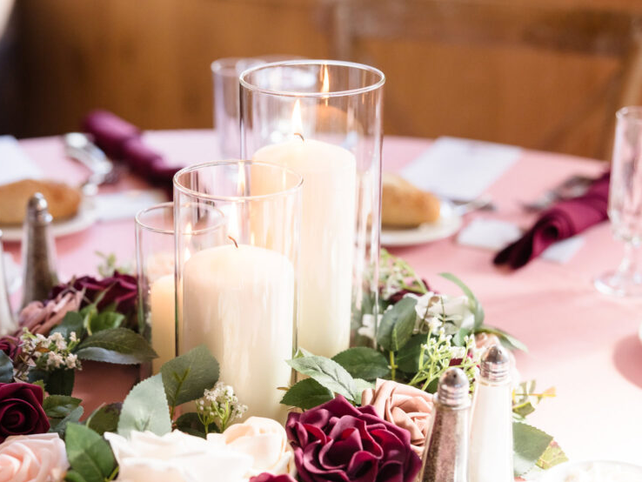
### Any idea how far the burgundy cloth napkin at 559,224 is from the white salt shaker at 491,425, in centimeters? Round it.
47 cm

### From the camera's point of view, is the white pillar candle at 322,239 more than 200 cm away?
no

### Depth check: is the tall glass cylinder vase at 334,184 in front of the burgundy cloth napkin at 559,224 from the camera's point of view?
yes

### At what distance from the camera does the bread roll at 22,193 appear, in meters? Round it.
1.31 m

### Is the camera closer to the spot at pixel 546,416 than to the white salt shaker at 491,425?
no

